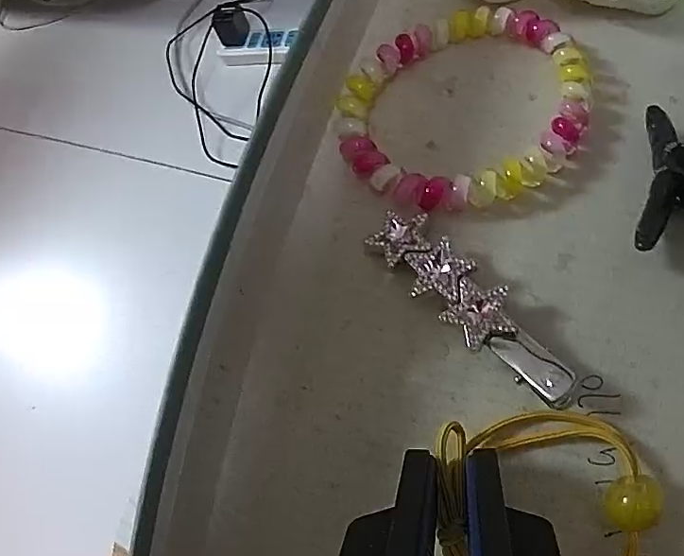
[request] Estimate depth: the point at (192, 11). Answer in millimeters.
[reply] 980 millimeters
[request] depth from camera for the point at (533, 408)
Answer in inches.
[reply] 5.0 inches
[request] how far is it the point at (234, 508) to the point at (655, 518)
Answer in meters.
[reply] 0.099 meters
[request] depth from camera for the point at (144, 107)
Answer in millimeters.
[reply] 928 millimeters
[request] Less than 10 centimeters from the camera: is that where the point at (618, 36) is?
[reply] nope
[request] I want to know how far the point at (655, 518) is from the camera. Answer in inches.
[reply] 4.3 inches
